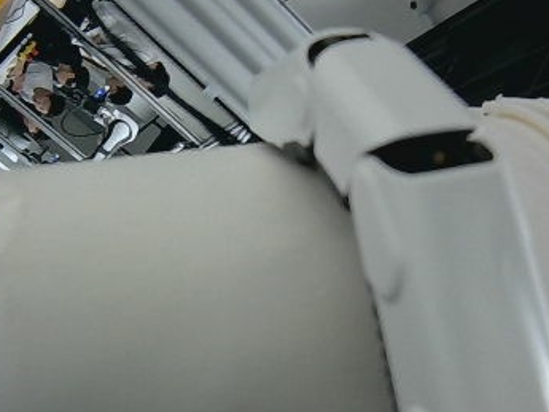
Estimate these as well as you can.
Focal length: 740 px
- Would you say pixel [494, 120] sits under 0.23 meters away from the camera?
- yes
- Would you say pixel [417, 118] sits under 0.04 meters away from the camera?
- no
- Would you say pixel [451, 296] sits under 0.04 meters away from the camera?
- no
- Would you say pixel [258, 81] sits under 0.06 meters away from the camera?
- no
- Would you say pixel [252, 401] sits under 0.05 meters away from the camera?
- no
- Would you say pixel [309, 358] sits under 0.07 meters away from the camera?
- no
